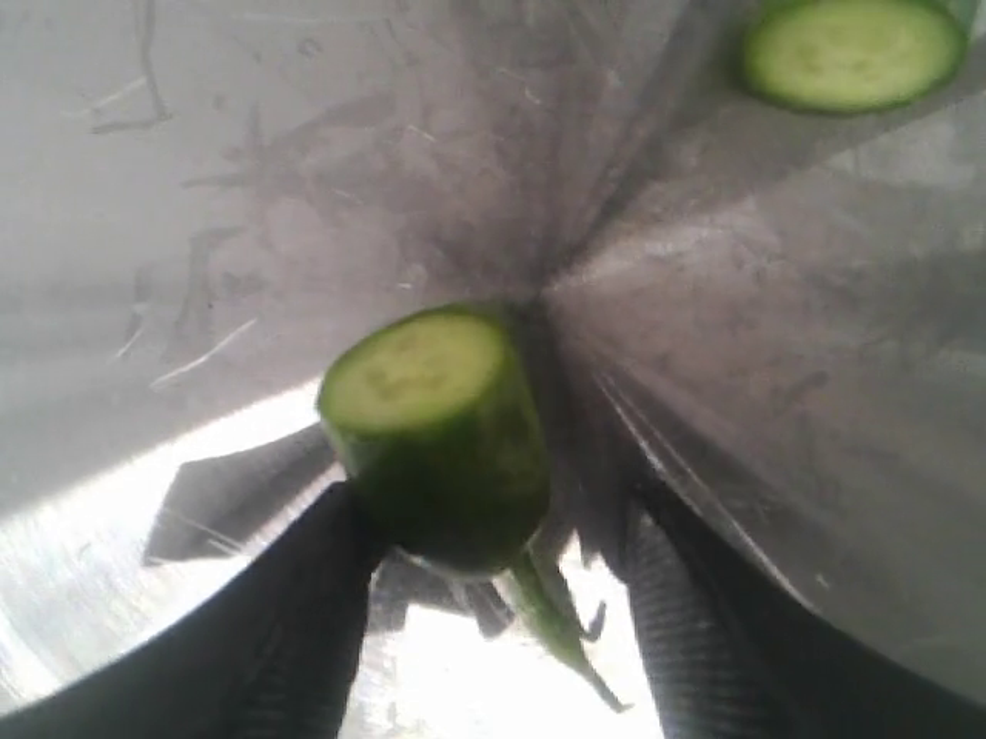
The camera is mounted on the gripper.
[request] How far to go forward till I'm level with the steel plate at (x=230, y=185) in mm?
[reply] 20mm.
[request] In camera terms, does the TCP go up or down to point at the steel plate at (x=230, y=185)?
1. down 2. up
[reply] 2
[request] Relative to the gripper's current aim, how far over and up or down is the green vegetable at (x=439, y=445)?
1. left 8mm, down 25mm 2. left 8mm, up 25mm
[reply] 2
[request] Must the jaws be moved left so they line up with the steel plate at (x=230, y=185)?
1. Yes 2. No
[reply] 1
